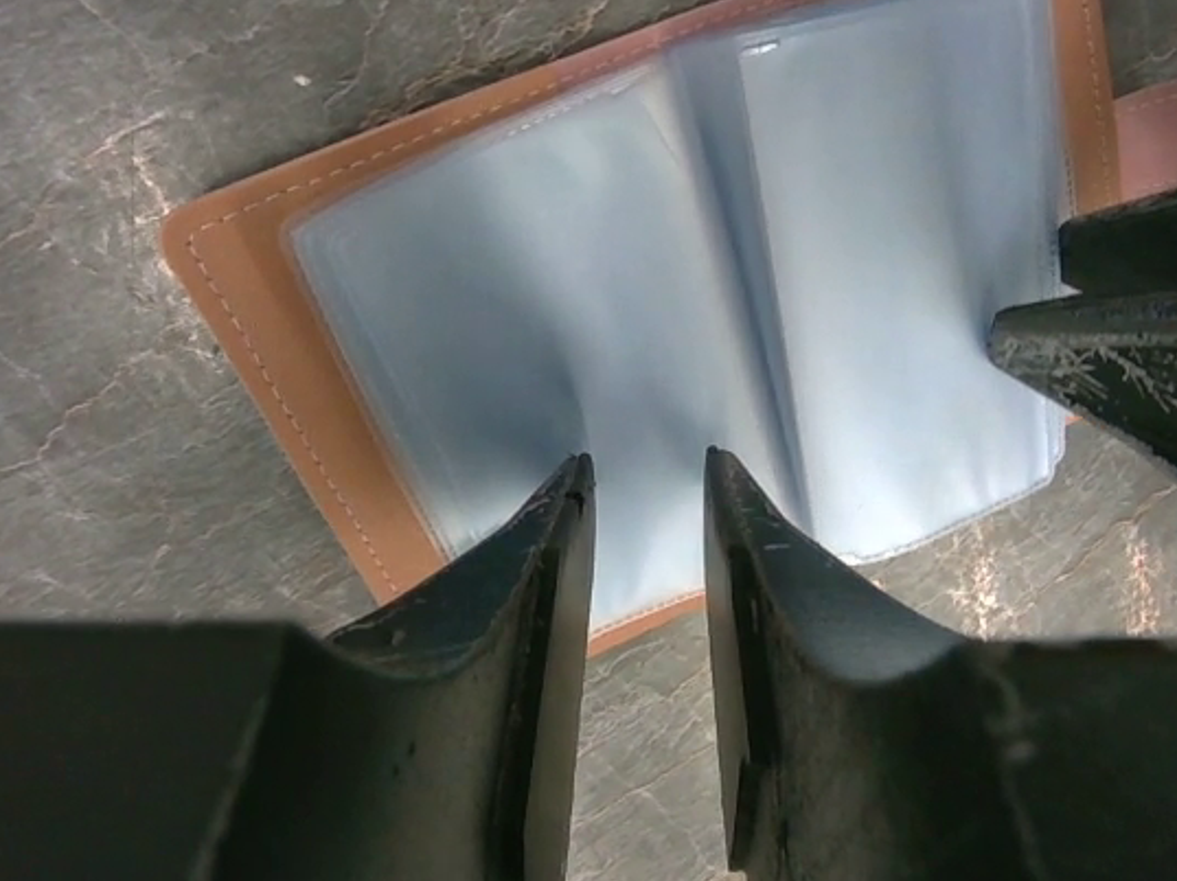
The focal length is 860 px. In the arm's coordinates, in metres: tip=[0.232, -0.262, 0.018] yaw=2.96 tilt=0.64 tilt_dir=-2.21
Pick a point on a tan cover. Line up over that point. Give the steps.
Tan cover: at (222, 242)
Where the gripper would land: (637, 468)
Error right in the picture ≈ -0.062 m
Error up in the picture ≈ 0.044 m
Picture right, in the arm's axes = (cos(yaw), sin(yaw)) = (cos(2.96), sin(2.96)) = (-0.984, 0.181)
Picture up, in the arm's axes = (-sin(yaw), cos(yaw)) = (-0.181, -0.984)
Move = error right × picture right + error up × picture up = -0.062 × (-0.984, 0.181) + 0.044 × (-0.181, -0.984) = (0.053, -0.055) m
Goal = tip + move = (0.232, -0.262) + (0.053, -0.055) = (0.285, -0.317) m
Length of the move = √(0.053² + (-0.055)²) = 0.076 m
Lined up before moving (within 0.02 m)? 0.076 ≥ 0.02, so no
